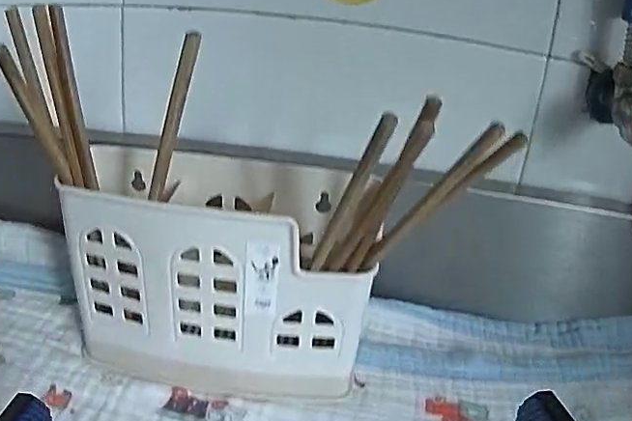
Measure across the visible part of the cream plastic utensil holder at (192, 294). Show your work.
Physical size ≈ 18.6 cm
Edge pixels: (71, 260), (371, 288)
Apparent size = √((371 − 71)² + (288 − 260)²) = 301 px
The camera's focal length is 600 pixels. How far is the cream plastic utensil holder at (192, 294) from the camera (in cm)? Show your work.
Distance = focal length × physical size / apparent size = 600 × 18.6 / 301 = 37.1 cm
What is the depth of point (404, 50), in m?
0.419
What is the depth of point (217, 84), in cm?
45.4
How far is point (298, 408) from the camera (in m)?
0.383
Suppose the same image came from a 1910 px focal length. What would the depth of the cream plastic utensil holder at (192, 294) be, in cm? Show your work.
Distance = focal length × physical size / apparent size = 1910 × 18.6 / 301 = 118.0 cm
